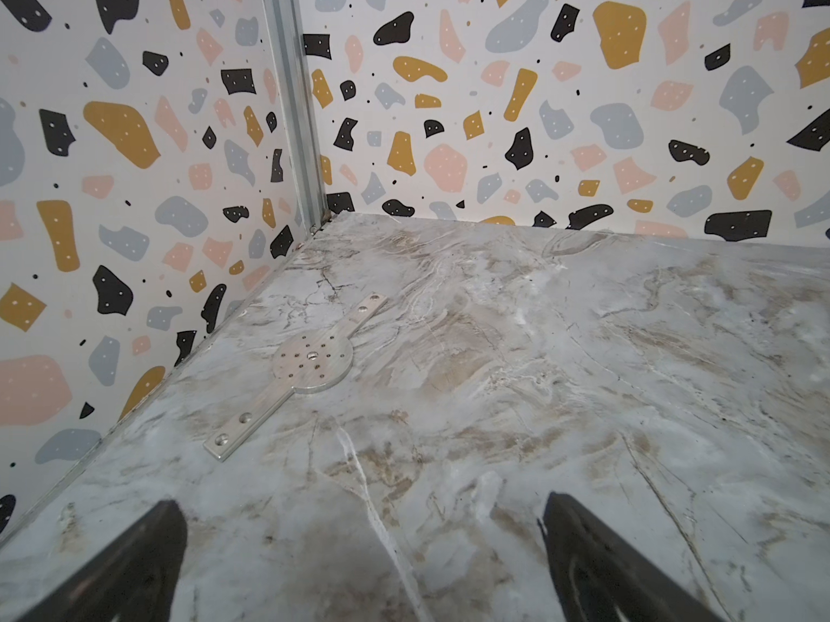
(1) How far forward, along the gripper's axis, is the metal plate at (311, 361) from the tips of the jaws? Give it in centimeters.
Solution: 19 cm
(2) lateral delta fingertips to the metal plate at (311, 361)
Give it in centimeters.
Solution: 4 cm to the left
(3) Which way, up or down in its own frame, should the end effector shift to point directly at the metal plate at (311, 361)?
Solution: down
